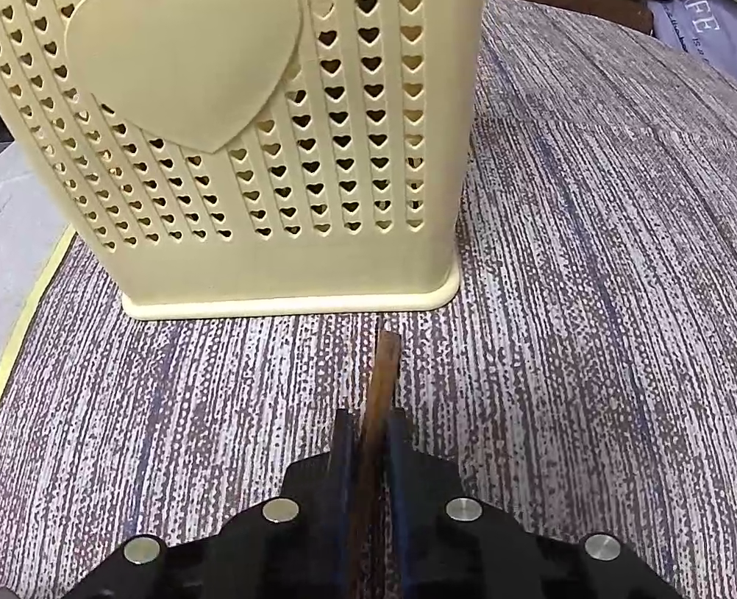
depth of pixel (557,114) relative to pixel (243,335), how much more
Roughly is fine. Around 0.08 m.
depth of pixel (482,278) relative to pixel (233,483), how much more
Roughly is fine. Around 0.04 m.
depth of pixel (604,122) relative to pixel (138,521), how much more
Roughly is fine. Around 0.12 m.
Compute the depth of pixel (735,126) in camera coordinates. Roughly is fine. Around 0.23 m.
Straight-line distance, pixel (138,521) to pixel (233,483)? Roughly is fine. Around 0.03 m.
